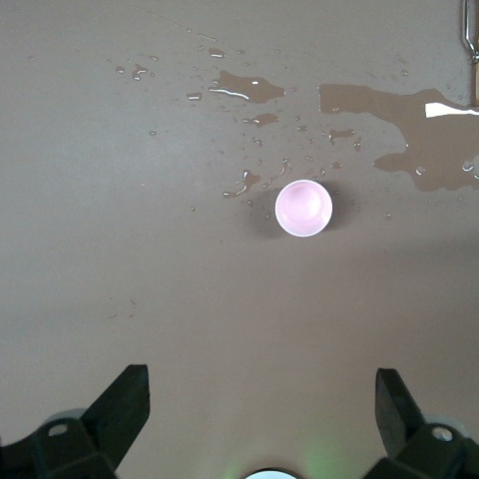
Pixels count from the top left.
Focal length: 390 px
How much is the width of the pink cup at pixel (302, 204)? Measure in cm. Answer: about 7.8 centimeters
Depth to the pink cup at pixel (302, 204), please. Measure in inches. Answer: about 22.4 inches
